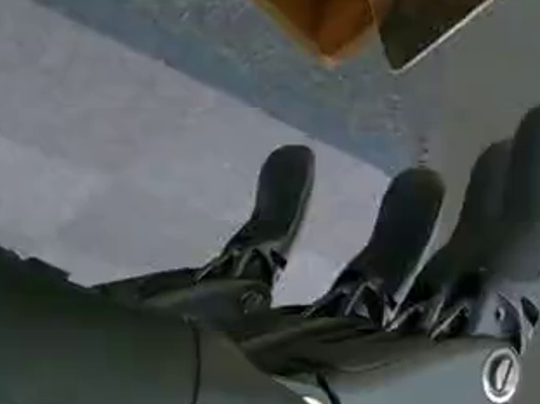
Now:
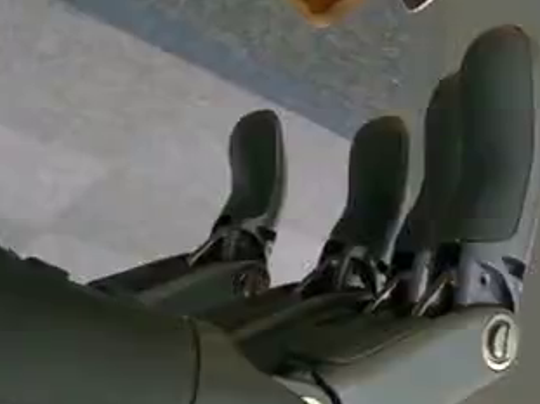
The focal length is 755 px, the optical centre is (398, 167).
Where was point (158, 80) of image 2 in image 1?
[160, 94]
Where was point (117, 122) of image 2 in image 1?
[118, 135]
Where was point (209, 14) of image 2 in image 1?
[211, 30]
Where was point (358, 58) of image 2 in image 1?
[359, 74]
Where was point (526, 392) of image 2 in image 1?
out of view
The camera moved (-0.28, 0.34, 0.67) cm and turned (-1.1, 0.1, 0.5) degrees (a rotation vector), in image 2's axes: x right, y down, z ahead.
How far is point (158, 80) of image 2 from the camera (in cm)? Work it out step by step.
Match in image 1: (160, 94)
Lens distortion: small
Without the rotation = (160, 94) rotated by (1.1, -0.1, -0.5) degrees = (157, 81)
Parallax in x = 157 − 158 = -1 px, too small to triangulate
Depth ≈ 158.2 cm
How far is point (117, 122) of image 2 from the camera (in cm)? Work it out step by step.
Match in image 1: (118, 135)
Lens distortion: small
Without the rotation = (118, 135) rotated by (1.1, -0.1, -0.5) degrees = (116, 123)
Parallax in x = 116 − 117 = -1 px, too small to triangulate
Depth ≈ 169.4 cm
